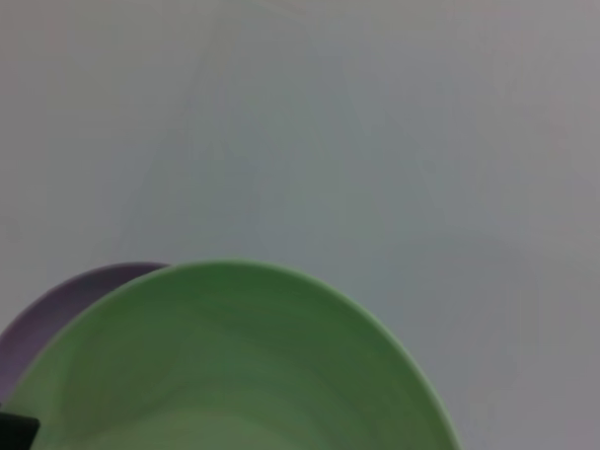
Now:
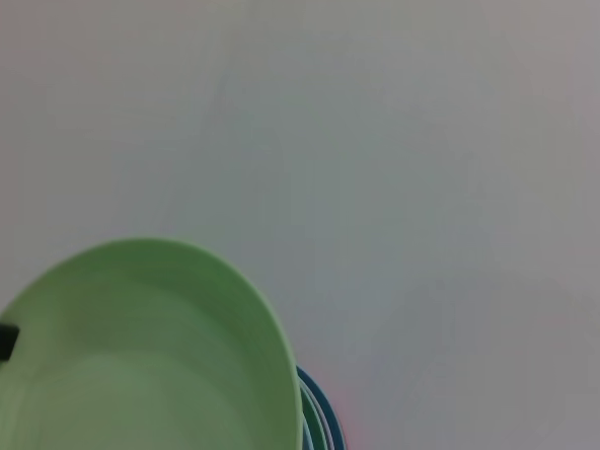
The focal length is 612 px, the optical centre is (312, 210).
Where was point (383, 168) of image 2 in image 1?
[379, 130]
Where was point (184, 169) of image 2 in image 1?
[178, 118]
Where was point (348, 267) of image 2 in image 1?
[340, 225]
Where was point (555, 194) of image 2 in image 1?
[545, 165]
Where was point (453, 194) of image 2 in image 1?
[447, 159]
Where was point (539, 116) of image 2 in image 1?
[536, 87]
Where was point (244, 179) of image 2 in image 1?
[239, 132]
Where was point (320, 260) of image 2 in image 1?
[313, 218]
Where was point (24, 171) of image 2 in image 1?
[11, 109]
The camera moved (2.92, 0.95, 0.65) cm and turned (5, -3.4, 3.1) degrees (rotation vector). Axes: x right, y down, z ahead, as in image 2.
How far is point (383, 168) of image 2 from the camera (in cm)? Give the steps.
In image 1: (379, 130)
Lens distortion: small
Corrected for the turn = (379, 130) rotated by (-5, 3.4, -3.1) degrees = (412, 179)
Disparity in x = 412 - 383 = 29 px
Pixels from centre = 412 - 312 = 100 px
Depth = (focal length × move right - pixels from centre × move ahead) / disparity = (612 × 2.92 - 100 × 0.65) / 29 = (1787.04 - 65) / 29 = 1722.04 / 29 = 59.4 cm
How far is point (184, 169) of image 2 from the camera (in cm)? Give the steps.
In image 1: (178, 118)
Lens distortion: small
Corrected for the turn = (178, 118) rotated by (-5, 3.4, -3.1) degrees = (213, 179)
Disparity in x = 213 - 184 = 29 px
Pixels from centre = 213 - 312 = -99 px
Depth = (focal length × move right - pixels from centre × move ahead) / disparity = (612 × 2.92 - (-99) × 0.65) / 29 = (1787.04 - (-64.35)) / 29 = 1851.39 / 29 = 63.8 cm
